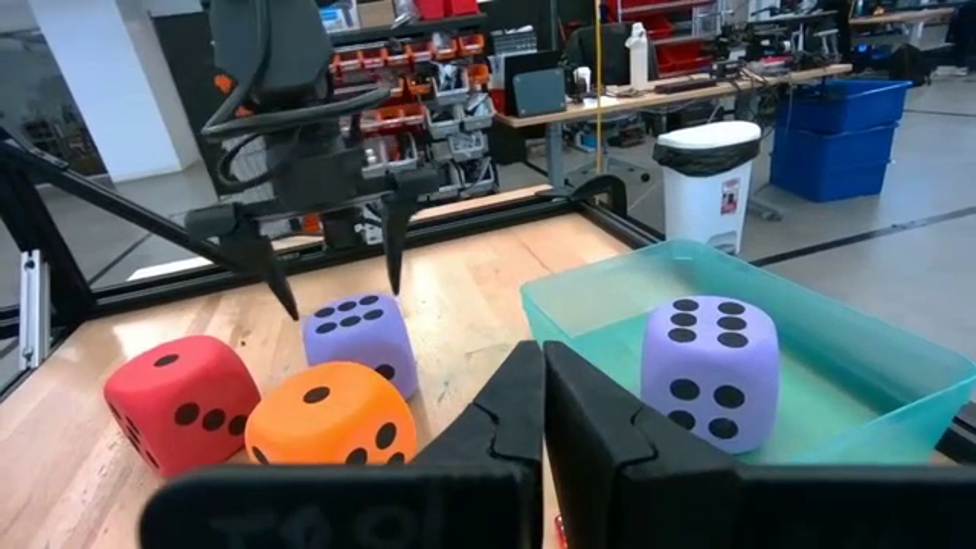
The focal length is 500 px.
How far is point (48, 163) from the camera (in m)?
0.62
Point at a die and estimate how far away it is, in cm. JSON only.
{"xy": [359, 339], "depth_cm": 39.6}
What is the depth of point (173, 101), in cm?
514.7
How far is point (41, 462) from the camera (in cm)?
42.2
